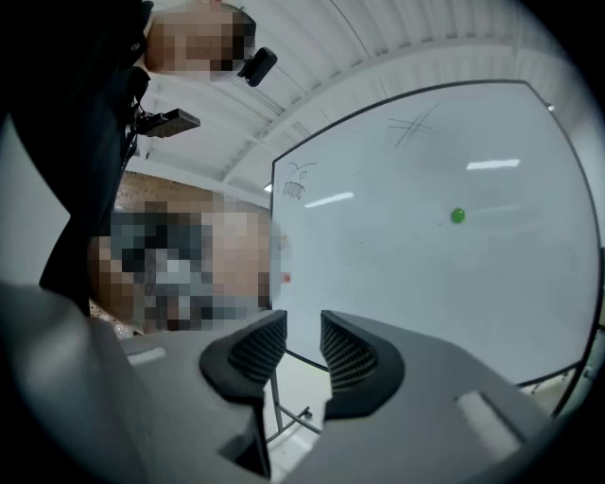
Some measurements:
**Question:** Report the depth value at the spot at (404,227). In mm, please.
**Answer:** around 305 mm

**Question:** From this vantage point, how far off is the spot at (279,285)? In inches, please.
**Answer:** around 22.3 in

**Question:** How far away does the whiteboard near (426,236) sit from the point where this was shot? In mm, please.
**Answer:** around 269 mm

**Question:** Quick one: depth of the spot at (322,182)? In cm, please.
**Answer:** around 47.2 cm

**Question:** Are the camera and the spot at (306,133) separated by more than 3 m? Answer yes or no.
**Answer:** no

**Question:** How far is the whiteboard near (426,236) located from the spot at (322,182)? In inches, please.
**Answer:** around 14.0 in

